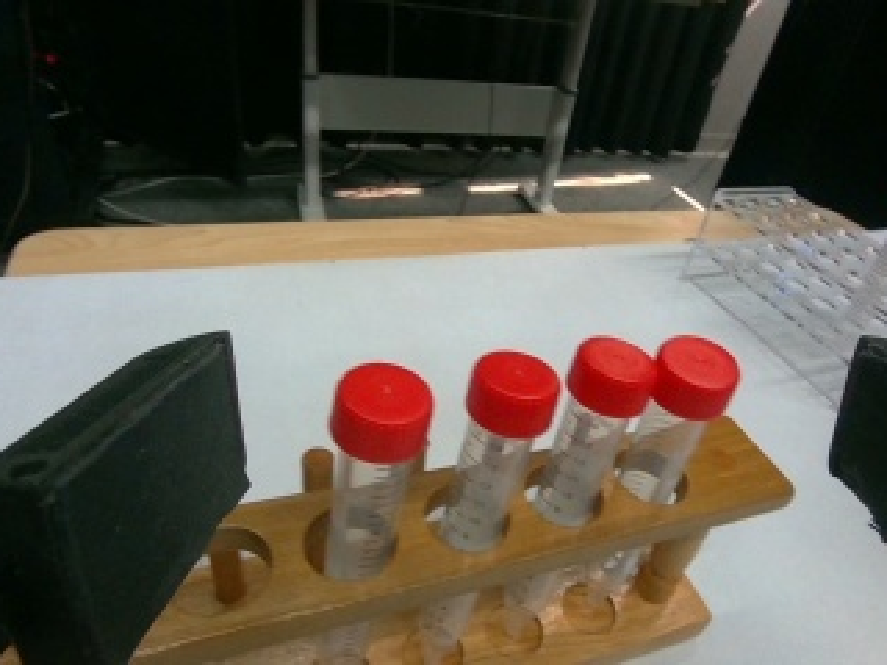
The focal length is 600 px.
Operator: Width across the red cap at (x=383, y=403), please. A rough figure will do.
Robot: 2 centimetres
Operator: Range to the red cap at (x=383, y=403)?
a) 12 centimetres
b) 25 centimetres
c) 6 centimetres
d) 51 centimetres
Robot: a) 12 centimetres
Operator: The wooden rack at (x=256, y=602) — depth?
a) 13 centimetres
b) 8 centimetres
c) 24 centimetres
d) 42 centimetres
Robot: a) 13 centimetres
